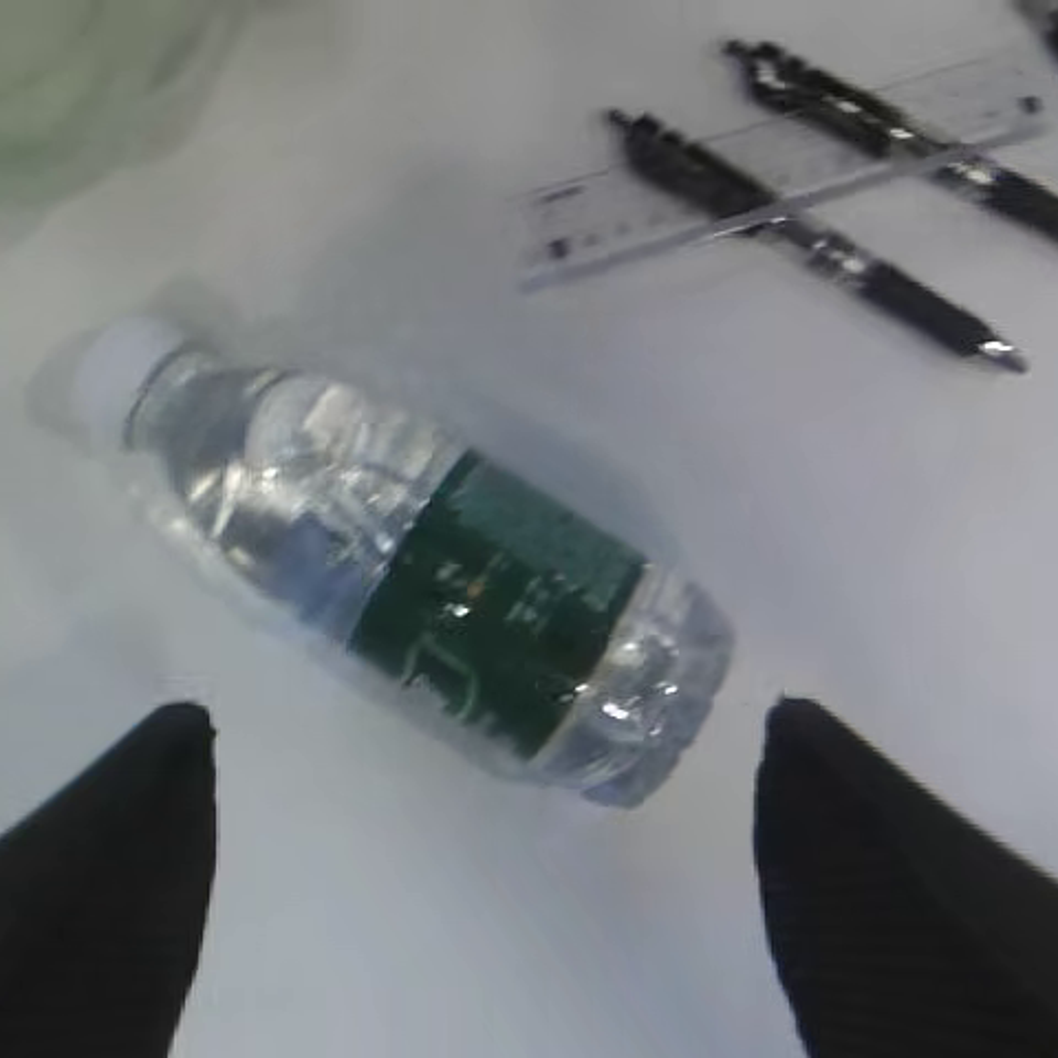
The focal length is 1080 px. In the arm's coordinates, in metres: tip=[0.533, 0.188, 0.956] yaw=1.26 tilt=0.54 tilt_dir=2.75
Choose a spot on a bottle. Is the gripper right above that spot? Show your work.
Bottle: at (558, 655)
Spot straight below the gripper: (448, 721)
Offset right in the picture ≈ 0.024 m
Offset up in the picture ≈ 0.016 m
Picture right, in the arm's axes = (cos(yaw), sin(yaw)) = (cos(1.26), sin(1.26)) = (0.306, 0.952)
Picture up, in the arm's axes = (-sin(yaw), cos(yaw)) = (-0.952, 0.306)
Move = offset right × picture right + offset up × picture up = 0.024 × (0.306, 0.952) + 0.016 × (-0.952, 0.306) = (-0.008, 0.028) m
New position = tip + move = (0.533, 0.188) + (-0.008, 0.028) = (0.525, 0.216) m
Length of the move = √((-0.008)² + 0.028²) = 0.029 m
Lined up (within 0.02 m)? 0.029 ≥ 0.02, so no
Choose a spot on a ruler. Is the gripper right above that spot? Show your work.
Ruler: at (596, 221)
Spot straight below the gripper: (448, 721)
Offset right in the picture ≈ 0.042 m
Offset up in the picture ≈ 0.145 m
Picture right, in the arm's axes = (cos(yaw), sin(yaw)) = (cos(1.26), sin(1.26)) = (0.306, 0.952)
Picture up, in the arm's axes = (-sin(yaw), cos(yaw)) = (-0.952, 0.306)
Move = offset right × picture right + offset up × picture up = 0.042 × (0.306, 0.952) + 0.145 × (-0.952, 0.306) = (-0.125, 0.084) m
New position = tip + move = (0.533, 0.188) + (-0.125, 0.084) = (0.408, 0.272) m
Length of the move = √((-0.125)² + 0.084²) = 0.151 m
Lined up (within 0.02 m)? 0.151 ≥ 0.02, so no
